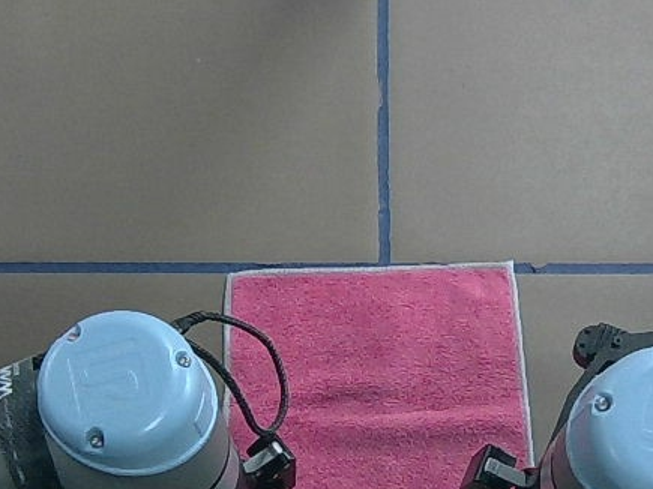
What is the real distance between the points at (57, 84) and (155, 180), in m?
0.141
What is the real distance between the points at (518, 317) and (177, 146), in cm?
34.3
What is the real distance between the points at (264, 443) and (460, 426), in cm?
18.9
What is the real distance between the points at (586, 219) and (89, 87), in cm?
47.0
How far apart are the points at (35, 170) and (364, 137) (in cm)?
29.3
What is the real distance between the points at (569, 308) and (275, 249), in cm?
25.6
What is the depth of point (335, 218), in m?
0.914
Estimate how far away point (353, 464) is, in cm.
83.1
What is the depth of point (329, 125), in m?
0.945
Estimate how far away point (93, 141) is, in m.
0.940
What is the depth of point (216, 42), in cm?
98.1
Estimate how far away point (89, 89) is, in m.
0.964
